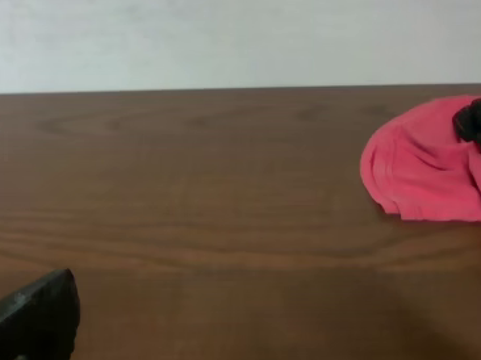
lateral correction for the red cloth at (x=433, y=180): right
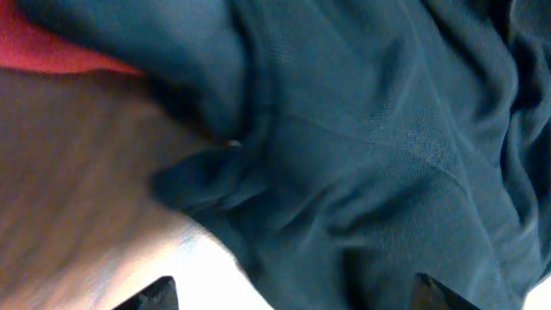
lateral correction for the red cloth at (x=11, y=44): left
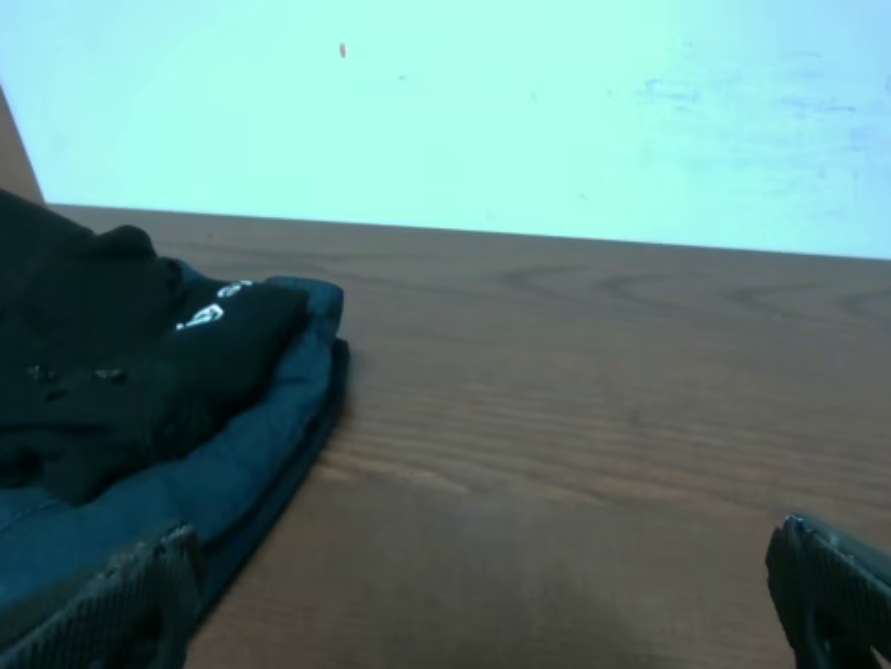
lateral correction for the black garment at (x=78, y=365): left
